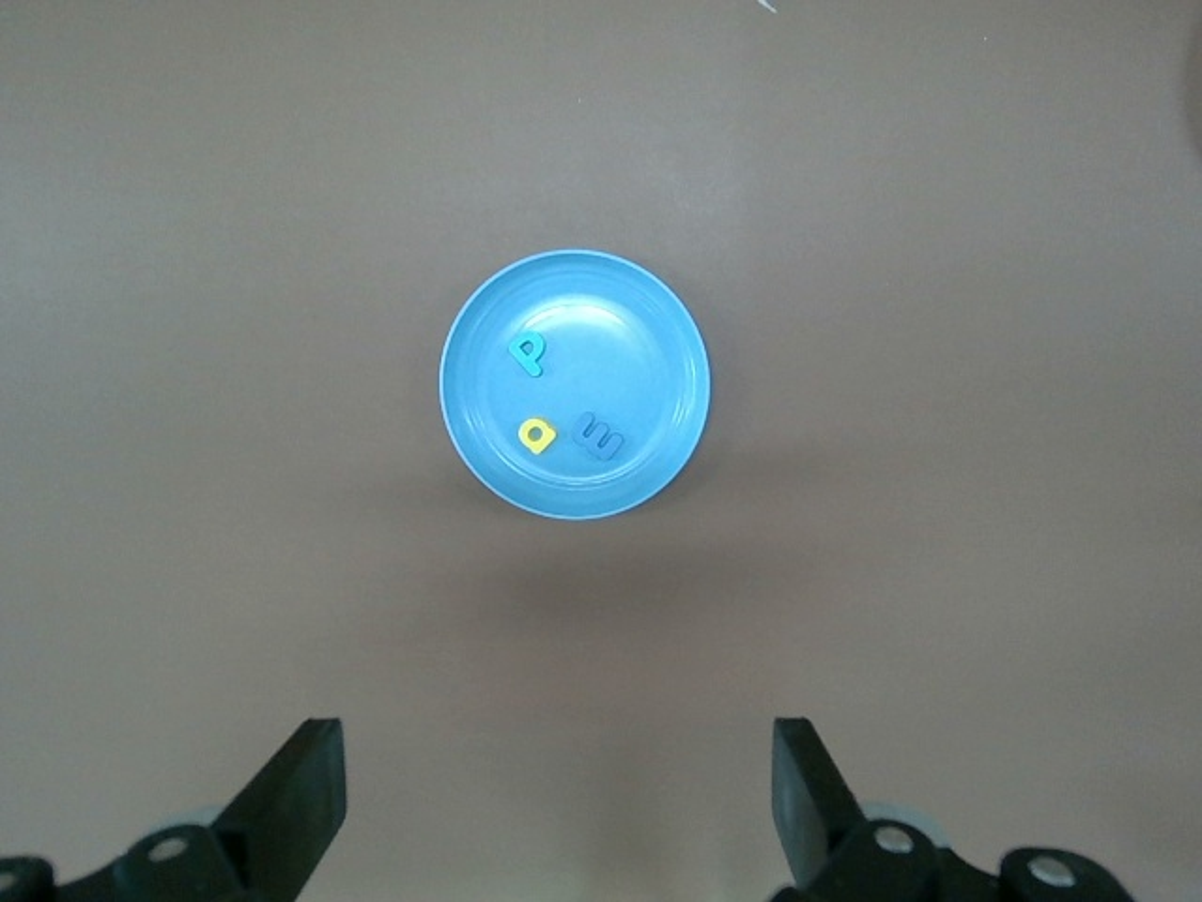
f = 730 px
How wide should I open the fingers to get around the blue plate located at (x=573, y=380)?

19.6 cm

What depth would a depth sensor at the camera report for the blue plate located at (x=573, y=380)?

54.9 cm

